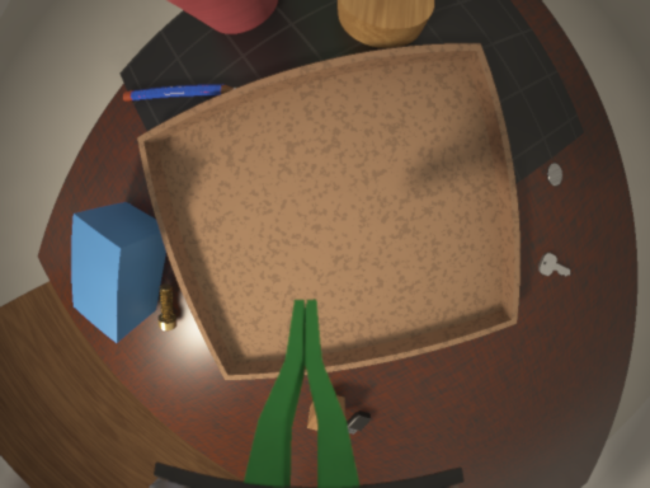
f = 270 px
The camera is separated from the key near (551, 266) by 17.6 centimeters.
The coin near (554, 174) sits 15.8 centimeters from the camera.
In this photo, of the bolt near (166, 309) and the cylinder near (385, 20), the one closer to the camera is the cylinder.
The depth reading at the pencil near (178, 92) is 15.6 centimeters.
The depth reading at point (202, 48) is 15.3 centimeters.
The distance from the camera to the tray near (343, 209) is 17.7 centimeters.
